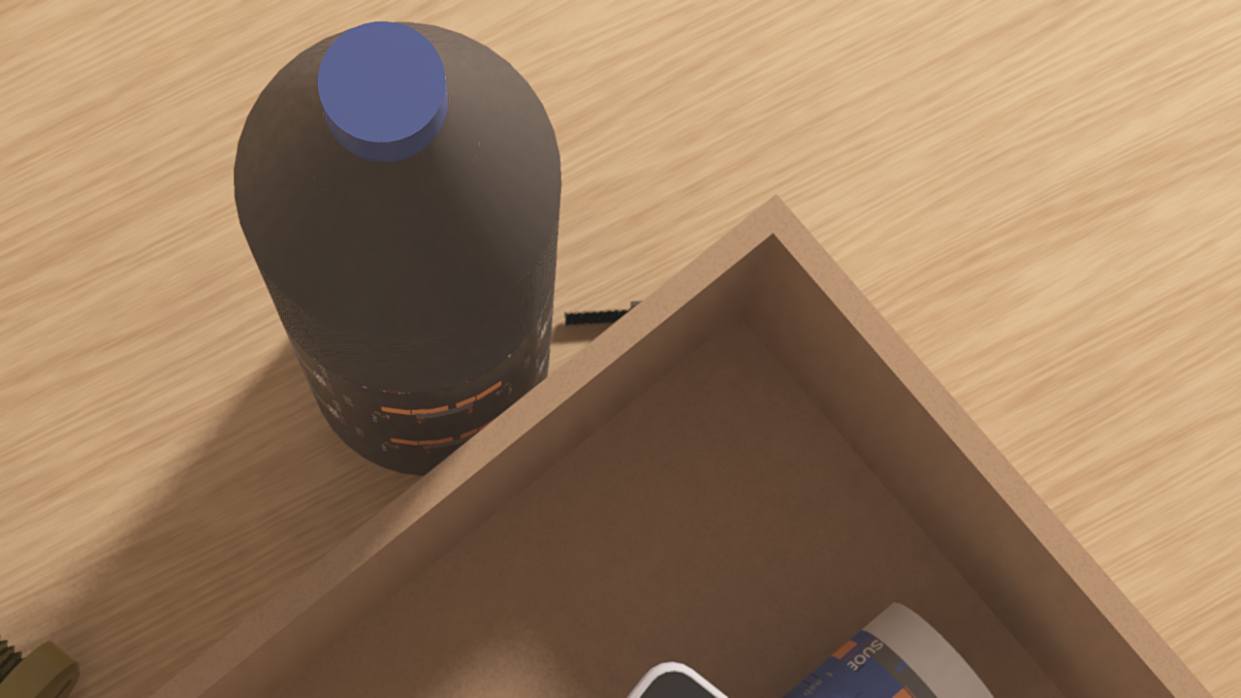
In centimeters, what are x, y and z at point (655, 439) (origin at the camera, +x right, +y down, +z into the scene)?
(1.3, 3.3, 84.4)

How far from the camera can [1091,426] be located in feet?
2.806

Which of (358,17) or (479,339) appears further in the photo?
(358,17)

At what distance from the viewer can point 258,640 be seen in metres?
0.706

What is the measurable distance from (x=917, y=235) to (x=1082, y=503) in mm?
117

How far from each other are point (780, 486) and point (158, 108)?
0.271m

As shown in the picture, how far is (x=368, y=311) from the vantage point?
60.6cm

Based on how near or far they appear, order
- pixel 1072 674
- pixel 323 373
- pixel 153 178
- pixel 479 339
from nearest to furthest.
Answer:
pixel 479 339
pixel 323 373
pixel 1072 674
pixel 153 178

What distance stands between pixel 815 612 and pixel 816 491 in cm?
4.4

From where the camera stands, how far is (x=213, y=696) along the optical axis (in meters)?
0.724

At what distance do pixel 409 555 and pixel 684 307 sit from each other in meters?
0.126

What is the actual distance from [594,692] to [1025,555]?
0.168 meters

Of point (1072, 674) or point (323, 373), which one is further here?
point (1072, 674)

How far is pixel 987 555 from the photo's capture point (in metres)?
0.789

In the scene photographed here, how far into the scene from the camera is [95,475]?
835mm

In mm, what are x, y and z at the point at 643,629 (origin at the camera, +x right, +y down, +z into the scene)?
(8, 100, 829)

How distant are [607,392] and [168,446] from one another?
0.563ft

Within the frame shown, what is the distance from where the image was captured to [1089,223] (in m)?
0.872

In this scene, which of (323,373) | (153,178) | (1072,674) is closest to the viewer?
(323,373)

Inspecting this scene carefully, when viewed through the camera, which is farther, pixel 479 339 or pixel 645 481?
pixel 645 481

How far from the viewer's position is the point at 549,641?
82.7 cm

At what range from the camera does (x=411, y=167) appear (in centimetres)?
56.5

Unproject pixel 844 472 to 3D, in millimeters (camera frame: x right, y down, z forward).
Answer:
(82, 45, 844)
